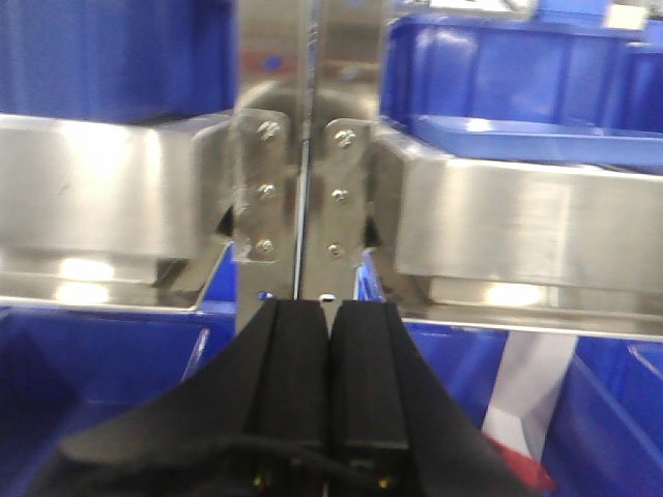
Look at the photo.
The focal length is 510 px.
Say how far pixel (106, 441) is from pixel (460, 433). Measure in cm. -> 4.7 cm
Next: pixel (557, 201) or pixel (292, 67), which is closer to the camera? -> pixel (557, 201)
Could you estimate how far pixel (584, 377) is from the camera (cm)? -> 86.1 cm
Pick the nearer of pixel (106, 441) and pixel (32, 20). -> pixel (106, 441)
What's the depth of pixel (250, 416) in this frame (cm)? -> 7.2 cm
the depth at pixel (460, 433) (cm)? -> 7.2 cm
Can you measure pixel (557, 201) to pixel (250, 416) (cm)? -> 24.0 cm
